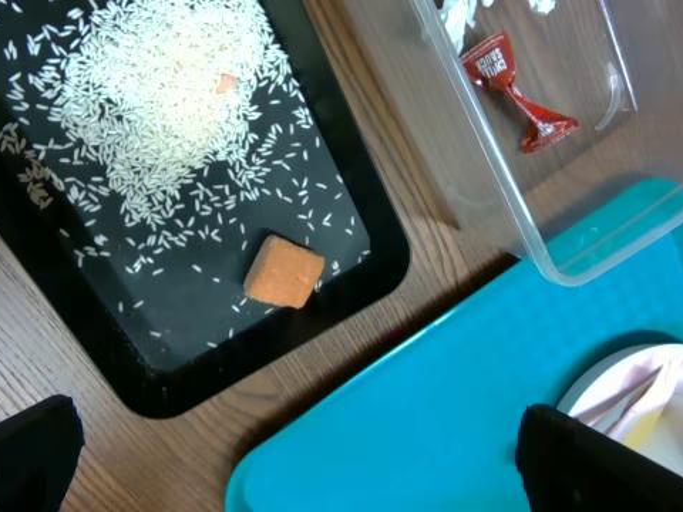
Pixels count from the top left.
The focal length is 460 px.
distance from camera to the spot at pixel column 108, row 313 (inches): 10.5
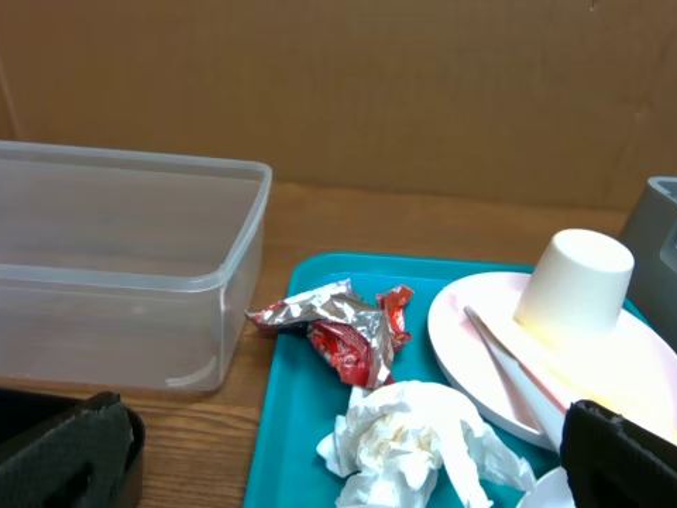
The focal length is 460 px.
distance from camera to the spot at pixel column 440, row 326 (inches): 13.7
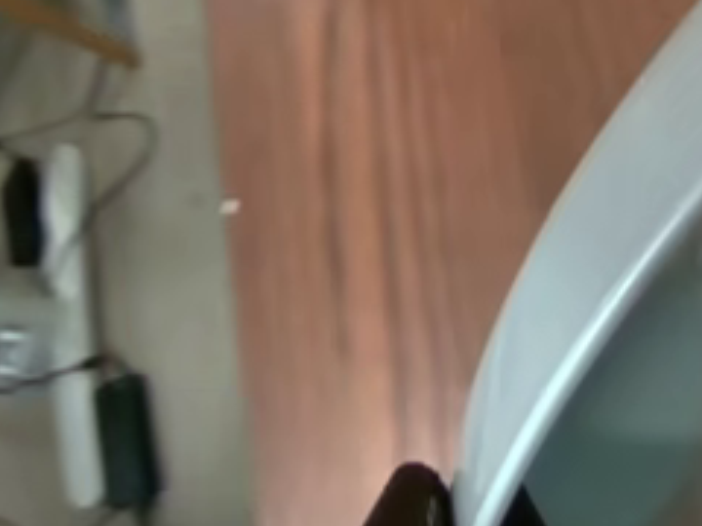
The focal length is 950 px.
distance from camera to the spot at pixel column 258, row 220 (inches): 16.3
